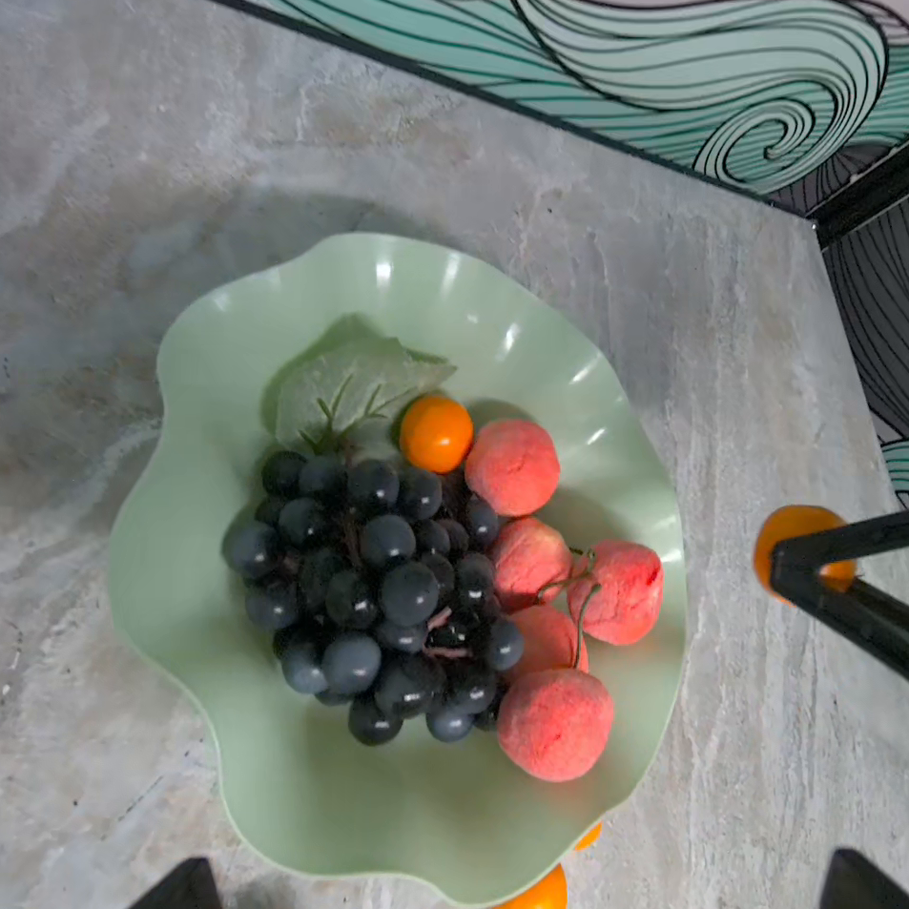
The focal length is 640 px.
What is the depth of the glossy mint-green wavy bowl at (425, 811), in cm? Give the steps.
Actual size ~ 21.2 cm
Edges: (236, 281), (570, 847)
Apparent size = sqrt((570 - 236)**2 + (847 - 281)**2) = 657 px
Depth = focal length * actual size / apparent size = 640 * 21.2 / 657 = 20.7 cm
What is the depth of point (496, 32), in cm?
39.8
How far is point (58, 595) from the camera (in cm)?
21.4
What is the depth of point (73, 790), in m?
0.204
